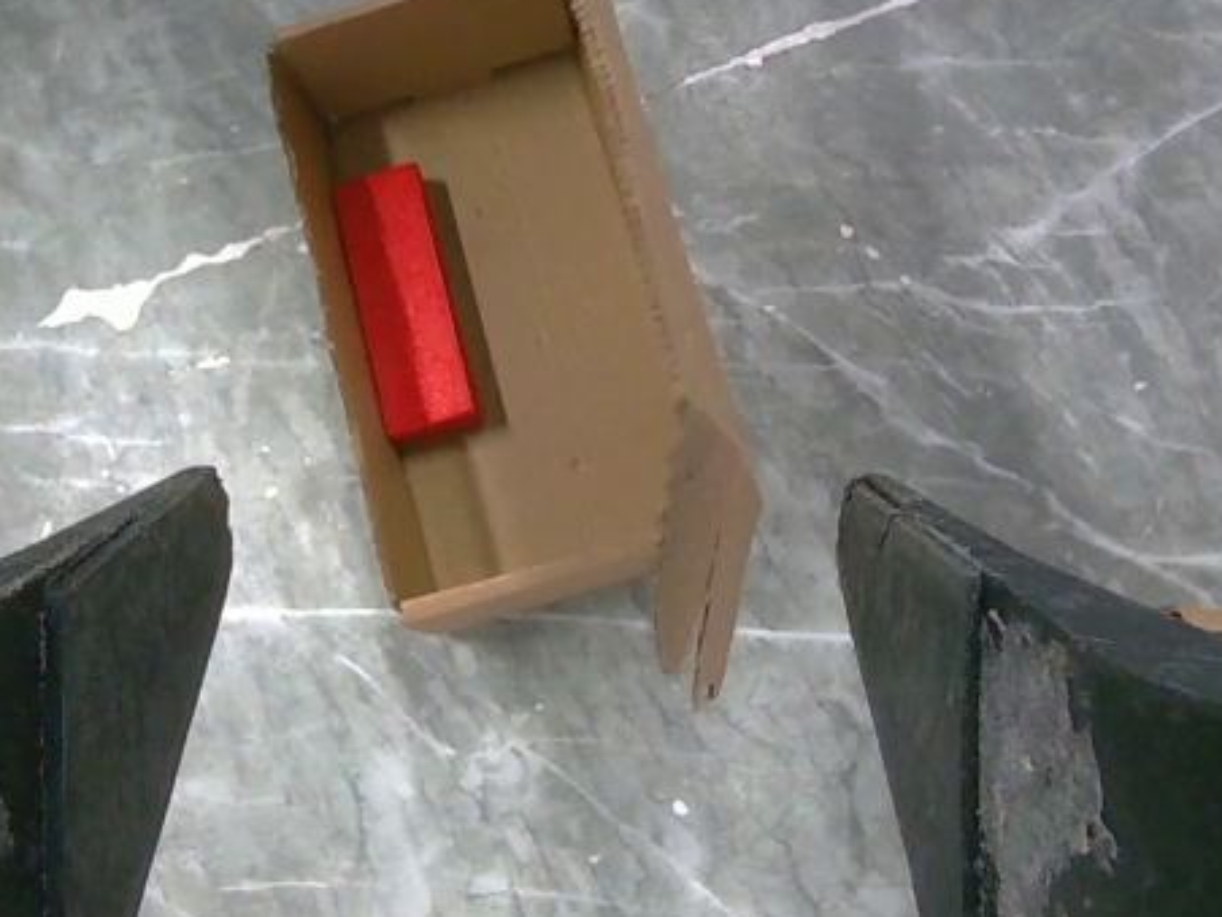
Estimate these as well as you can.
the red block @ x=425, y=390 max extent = 8.8 cm
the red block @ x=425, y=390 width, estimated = 2.8 cm
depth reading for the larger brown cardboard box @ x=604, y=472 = 32.1 cm
